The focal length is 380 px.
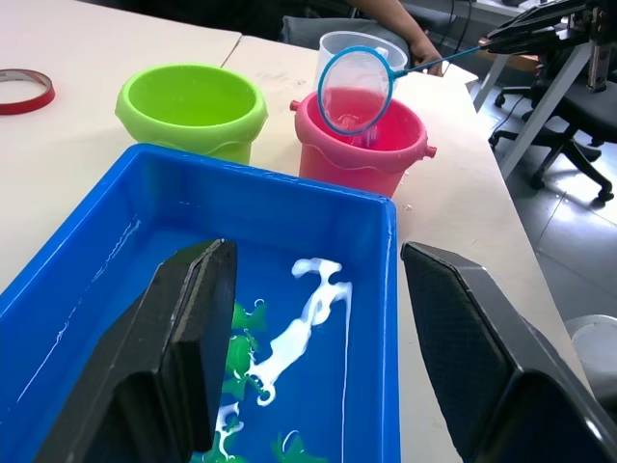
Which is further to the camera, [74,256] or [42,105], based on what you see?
[42,105]

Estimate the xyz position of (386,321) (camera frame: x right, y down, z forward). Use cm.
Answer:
(4.5, 4.7, 19.6)

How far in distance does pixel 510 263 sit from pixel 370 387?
9.93 inches

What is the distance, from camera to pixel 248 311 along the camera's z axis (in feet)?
0.844

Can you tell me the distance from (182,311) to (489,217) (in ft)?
1.363

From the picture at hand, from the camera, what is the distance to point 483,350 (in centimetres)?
6.1

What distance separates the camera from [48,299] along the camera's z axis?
0.194m

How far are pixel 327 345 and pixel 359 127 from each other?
0.185m

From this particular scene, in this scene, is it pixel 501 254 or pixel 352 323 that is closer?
pixel 352 323

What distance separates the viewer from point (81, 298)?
220mm

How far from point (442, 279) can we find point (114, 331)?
6.1 cm

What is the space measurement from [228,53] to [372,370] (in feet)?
1.865

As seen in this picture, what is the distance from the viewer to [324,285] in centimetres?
27.8

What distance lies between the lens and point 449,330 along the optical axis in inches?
2.81

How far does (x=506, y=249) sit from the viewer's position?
1.237 feet

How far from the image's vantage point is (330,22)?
92.1cm

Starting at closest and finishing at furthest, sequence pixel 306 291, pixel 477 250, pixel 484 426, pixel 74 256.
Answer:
pixel 484 426, pixel 74 256, pixel 306 291, pixel 477 250

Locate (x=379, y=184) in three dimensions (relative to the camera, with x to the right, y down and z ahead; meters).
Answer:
(0.065, -0.038, 0.309)

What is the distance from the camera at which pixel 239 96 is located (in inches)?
13.55

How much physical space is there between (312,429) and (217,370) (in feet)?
0.531

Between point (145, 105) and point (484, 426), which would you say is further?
point (145, 105)

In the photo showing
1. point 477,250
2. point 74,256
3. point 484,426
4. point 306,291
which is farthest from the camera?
point 477,250

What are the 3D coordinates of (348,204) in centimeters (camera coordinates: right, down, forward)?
(3.3, -1.9, 25.8)
